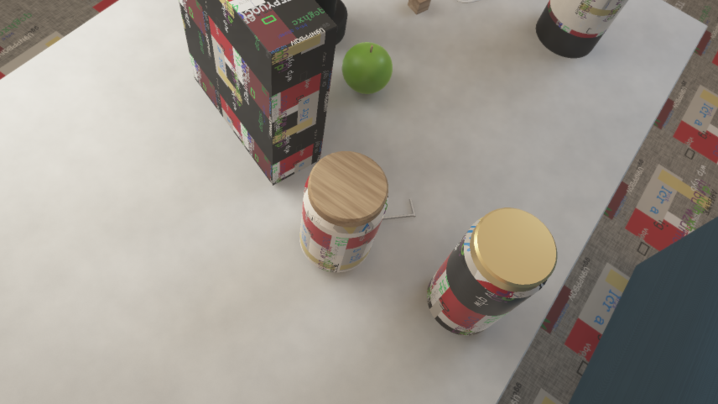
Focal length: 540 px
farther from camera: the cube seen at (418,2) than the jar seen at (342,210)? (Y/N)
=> Y.
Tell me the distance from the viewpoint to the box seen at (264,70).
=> 454 mm.
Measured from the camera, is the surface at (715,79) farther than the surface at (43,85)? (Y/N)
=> Y.
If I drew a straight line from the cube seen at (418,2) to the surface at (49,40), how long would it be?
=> 1108 mm.
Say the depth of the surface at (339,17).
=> 695 mm.
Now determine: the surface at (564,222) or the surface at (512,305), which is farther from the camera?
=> The surface at (564,222).
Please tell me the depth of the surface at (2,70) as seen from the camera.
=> 1346 mm.
